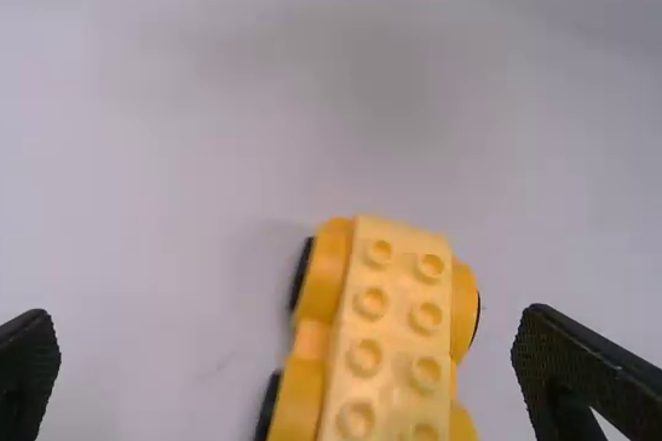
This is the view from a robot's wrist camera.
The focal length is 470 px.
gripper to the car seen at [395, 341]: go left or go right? Right
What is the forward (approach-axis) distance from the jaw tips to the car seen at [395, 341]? 2.6cm
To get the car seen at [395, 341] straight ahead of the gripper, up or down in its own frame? Down
